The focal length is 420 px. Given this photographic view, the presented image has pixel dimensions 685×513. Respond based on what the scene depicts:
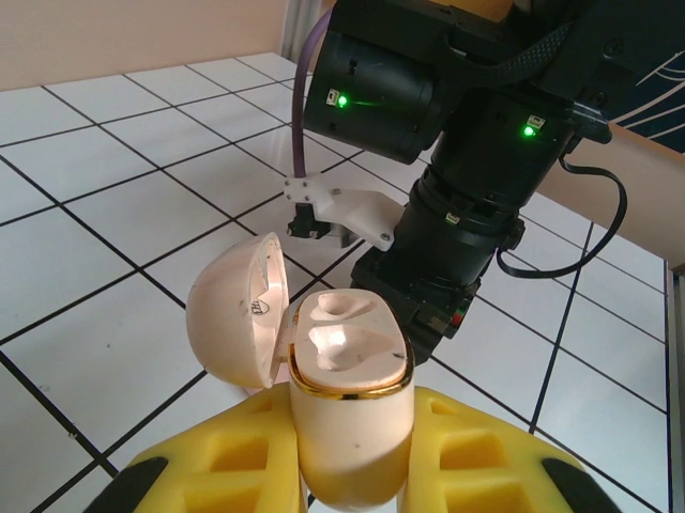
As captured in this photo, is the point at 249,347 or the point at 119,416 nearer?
the point at 249,347

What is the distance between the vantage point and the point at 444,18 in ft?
0.570

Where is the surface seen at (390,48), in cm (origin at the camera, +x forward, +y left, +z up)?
(17.9, -2.1, 8.9)

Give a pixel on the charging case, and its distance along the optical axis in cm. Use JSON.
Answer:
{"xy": [348, 369], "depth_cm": 7.3}

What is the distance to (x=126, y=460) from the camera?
225 mm

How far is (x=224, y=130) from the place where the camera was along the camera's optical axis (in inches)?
19.95

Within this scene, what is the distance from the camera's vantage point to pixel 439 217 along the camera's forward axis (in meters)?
0.222

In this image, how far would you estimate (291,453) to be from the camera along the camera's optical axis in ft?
0.214

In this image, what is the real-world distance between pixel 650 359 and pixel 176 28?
688 mm

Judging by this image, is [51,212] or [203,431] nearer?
[203,431]

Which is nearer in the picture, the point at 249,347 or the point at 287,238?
the point at 249,347

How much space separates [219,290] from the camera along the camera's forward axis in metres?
0.067

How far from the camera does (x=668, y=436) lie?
33.7cm

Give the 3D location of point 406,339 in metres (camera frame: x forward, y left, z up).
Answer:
(0.081, -0.013, -0.015)

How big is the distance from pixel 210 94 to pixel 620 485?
23.57 inches

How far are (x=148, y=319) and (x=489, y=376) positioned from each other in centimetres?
25.9

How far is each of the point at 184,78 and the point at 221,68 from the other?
7.9cm

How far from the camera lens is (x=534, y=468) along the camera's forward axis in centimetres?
6.0
